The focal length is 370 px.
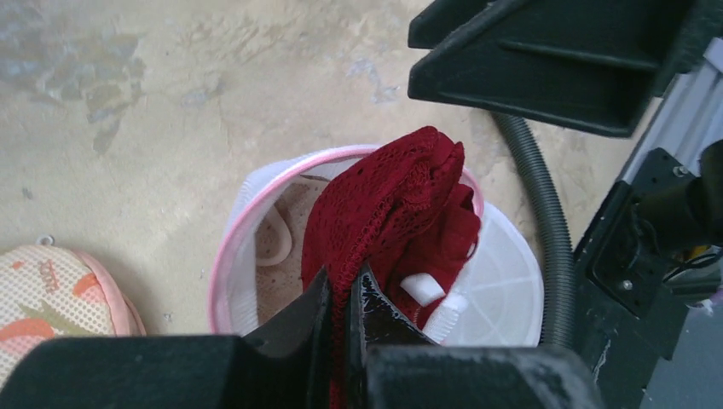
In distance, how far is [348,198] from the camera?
0.438ft

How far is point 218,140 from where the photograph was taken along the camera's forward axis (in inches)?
12.23

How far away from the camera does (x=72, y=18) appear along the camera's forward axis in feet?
1.02

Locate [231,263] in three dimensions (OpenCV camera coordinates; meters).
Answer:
(-0.064, 0.026, 0.172)

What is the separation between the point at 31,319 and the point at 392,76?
341 millimetres

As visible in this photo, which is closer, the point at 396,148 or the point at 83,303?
the point at 396,148

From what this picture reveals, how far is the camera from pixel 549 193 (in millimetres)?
347

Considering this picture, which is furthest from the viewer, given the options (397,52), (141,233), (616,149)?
(616,149)

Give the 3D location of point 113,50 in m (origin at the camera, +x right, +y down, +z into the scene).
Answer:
(-0.217, -0.135, 0.311)

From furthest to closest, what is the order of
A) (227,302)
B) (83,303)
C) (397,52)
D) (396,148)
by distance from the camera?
(397,52) > (83,303) > (227,302) > (396,148)

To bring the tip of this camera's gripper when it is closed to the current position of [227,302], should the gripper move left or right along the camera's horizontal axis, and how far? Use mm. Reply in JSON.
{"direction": "left", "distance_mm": 58}

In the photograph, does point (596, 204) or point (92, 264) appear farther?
point (596, 204)

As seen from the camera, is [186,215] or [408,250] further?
[186,215]

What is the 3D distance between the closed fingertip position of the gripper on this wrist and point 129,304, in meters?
0.18

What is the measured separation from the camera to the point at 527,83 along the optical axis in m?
0.13

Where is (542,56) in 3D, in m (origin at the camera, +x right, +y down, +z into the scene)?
(0.061, -0.053, 0.127)

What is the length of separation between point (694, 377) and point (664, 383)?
0.125 ft

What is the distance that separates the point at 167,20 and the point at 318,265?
12.61 inches

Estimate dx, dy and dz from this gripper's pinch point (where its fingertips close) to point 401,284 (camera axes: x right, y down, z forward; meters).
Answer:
(0.026, 0.014, 0.041)

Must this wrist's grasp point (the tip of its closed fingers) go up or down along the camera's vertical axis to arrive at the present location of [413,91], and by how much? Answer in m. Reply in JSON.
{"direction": "up", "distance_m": 0.070}

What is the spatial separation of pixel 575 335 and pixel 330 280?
305 millimetres

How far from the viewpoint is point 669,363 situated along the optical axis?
34.7 centimetres

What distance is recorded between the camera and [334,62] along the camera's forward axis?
36.2cm

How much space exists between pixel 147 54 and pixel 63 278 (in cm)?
20.0

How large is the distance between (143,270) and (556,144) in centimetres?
41.4

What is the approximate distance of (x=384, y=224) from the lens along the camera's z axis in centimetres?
12.2

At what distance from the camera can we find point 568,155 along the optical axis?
0.40 meters
